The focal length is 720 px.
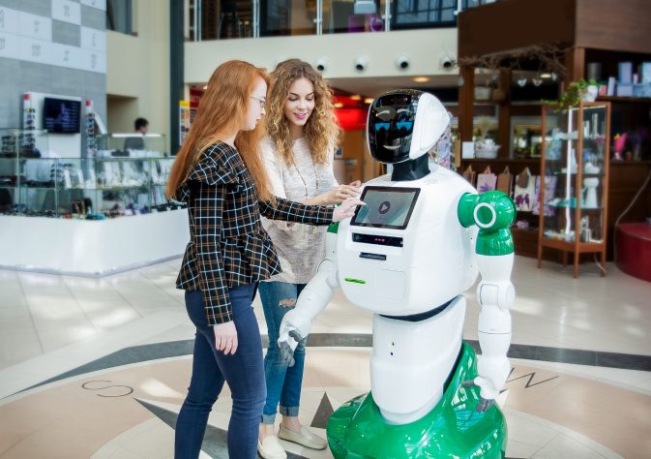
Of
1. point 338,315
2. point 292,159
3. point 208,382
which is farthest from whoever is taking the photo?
point 338,315

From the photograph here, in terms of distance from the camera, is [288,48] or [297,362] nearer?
[297,362]

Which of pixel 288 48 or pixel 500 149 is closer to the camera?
pixel 500 149

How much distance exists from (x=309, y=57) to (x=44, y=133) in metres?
5.45

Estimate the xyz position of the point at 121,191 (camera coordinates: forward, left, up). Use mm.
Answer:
(6566, 1872, 350)

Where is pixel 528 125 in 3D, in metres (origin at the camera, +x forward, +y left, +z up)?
(11.32, -3.21, 1.64)

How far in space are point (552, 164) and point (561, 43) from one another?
4.24 ft

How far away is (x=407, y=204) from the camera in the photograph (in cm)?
208

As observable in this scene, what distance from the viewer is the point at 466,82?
872 cm

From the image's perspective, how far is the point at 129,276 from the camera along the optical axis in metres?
6.26

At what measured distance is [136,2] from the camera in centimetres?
1174

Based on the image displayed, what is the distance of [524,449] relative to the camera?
268cm

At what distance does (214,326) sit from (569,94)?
222 inches

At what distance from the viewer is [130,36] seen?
11.5 metres

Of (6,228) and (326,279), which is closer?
(326,279)

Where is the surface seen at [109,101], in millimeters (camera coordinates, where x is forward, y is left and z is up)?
(12172, 3667, 2179)

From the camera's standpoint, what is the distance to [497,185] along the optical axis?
8281 mm

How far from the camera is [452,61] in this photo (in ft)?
32.0

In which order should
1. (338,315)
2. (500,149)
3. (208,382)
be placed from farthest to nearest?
(500,149) > (338,315) > (208,382)

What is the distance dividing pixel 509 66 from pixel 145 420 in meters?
7.25

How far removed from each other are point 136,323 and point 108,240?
1.86 metres

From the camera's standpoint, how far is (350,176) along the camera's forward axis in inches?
591

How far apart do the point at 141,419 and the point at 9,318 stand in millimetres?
2252
